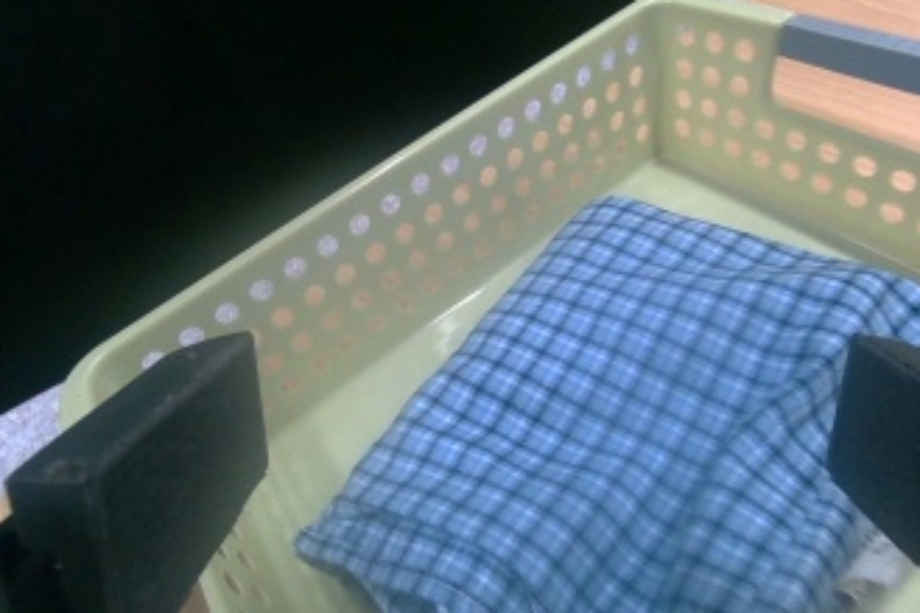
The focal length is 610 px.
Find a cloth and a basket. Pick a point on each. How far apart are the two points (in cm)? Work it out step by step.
Cloth: pixel (594, 508), depth ≈ 17.4 cm
Basket: pixel (647, 118), depth ≈ 30.2 cm
Gap in the image plane ≈ 16.2 cm
Depth gap = 30.2 - 17.4 = 12.8 cm
Distance = √(gap in the image plane² + depth gap²) = √(16.2² + 12.8²) = 20.6 cm
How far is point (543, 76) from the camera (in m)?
0.25
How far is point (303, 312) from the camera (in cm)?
24.1
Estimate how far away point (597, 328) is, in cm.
20.6
